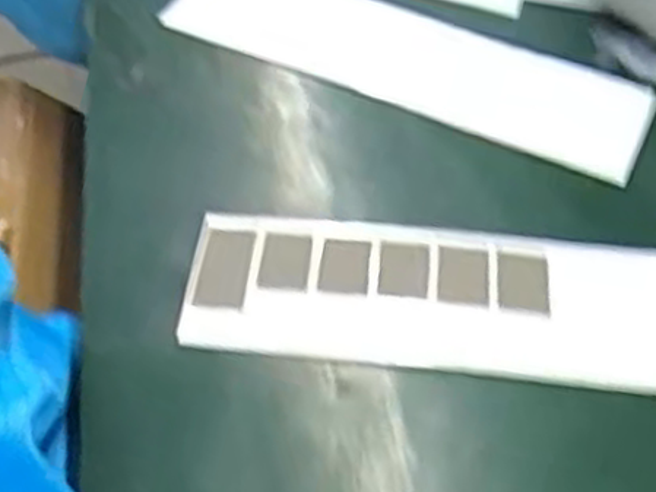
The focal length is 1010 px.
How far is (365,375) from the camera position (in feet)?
1.135

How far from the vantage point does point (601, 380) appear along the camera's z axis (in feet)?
1.127

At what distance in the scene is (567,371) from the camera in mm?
344

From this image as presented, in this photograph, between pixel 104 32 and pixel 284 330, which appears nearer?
pixel 284 330

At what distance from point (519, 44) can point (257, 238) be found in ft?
0.537

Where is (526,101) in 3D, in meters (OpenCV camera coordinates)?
(0.086, -0.062, 0.435)

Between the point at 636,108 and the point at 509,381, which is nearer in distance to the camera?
the point at 509,381

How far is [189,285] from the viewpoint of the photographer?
36.6 cm

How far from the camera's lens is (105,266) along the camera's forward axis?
1.220 feet

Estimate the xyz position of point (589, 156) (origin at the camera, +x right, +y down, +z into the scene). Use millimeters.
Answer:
(108, -37, 417)

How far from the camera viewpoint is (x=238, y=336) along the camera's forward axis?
0.353 m

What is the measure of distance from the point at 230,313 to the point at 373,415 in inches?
2.45

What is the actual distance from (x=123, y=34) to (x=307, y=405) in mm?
210

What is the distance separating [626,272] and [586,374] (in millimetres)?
51

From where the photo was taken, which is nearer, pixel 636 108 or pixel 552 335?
pixel 552 335

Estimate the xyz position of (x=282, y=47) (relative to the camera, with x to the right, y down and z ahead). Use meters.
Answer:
(-0.020, -0.089, 0.449)

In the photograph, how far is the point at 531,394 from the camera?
1.122 ft

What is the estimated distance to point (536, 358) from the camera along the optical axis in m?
0.347

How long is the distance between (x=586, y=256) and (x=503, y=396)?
0.230ft

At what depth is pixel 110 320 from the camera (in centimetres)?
35.5

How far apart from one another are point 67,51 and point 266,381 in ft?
2.329
